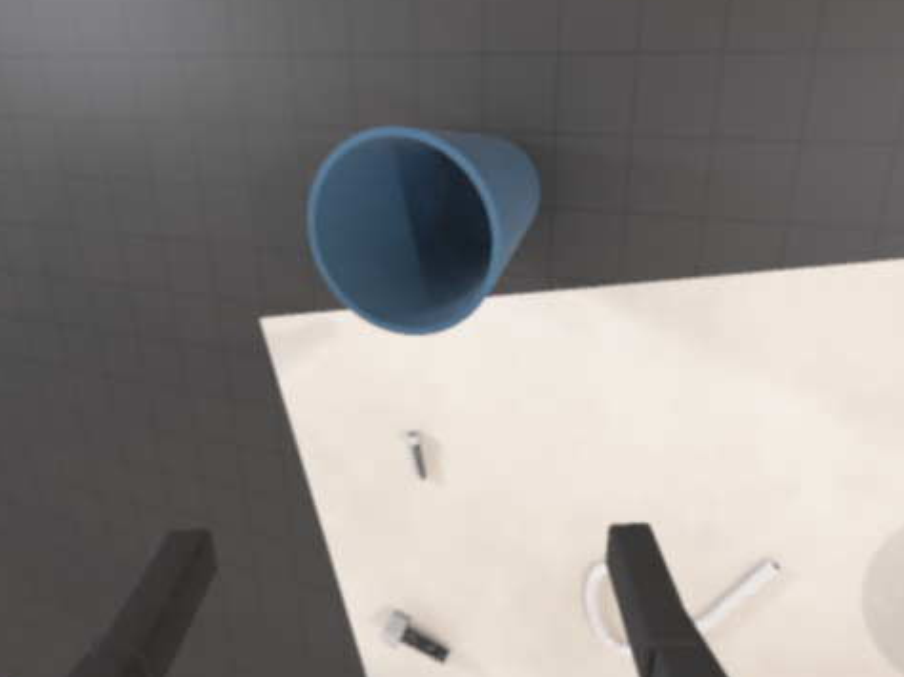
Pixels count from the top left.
1. vertical gripper-frame offset to the bolt at (412, 637)?
[A] down: 0.252 metres [B] up: 0.252 metres
[A]
2. Determine the axial distance between the fingertips and the surface at (819, 100).
[A] 0.162 metres [B] 0.037 metres [C] 0.340 metres [D] 0.077 metres
[A]
3. Are my fingertips within 0.4 metres of the cup?
[A] Yes [B] No
[A]
4. how far to strafe and how far to raise or lower to aim at the surface at (727, 258)
[A] right: 0.128 metres; up: 0.010 metres [B] left: 0.128 metres; up: 0.010 metres
[A]
5. Which way is the surface at (819, 100) from the gripper, left or right?
[A] left [B] right
[B]
6. Need the left-right offset of the surface at (765, 521) wrt the fingertips.
[A] left: 0.160 metres [B] right: 0.160 metres
[B]
7. Along the approach direction, how far must the gripper still advance to reach the bolt at (412, 637)?
[A] 0.369 metres [B] 0.215 metres [C] 1.079 metres [D] 0.630 metres
[B]
8. Where does the surface at (819, 100) lie vertically with respect to the gripper's line of approach, according to the wrist camera?
[A] down: 0.078 metres [B] up: 0.078 metres
[B]
